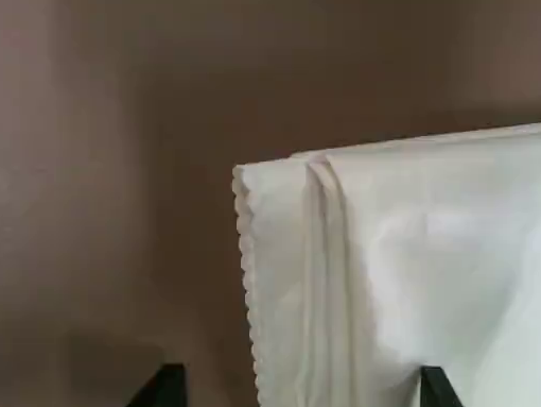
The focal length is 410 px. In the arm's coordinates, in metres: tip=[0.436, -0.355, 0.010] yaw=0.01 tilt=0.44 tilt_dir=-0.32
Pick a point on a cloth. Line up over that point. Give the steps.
Cloth: at (496, 255)
Going straight down, the gripper lands at: (305, 373)
Gap right in the picture ≈ 0.069 m
Gap up in the picture ≈ 0.044 m
Picture right, in the arm's axes = (cos(yaw), sin(yaw)) = (cos(0.01), sin(0.01)) = (1.000, 0.010)
Picture up, in the arm's axes = (-sin(yaw), cos(yaw)) = (-0.010, 1.000)
Move = gap right × picture right + gap up × picture up = 0.069 × (1.000, 0.010) + 0.044 × (-0.010, 1.000) = (0.069, 0.045) m
Goal = tip + move = (0.436, -0.355) + (0.069, 0.045) = (0.505, -0.310) m
Length of the move = √(0.069² + 0.045²) = 0.082 m
Lined up before moving (within 0.02 m)? 0.082 ≥ 0.02, so no
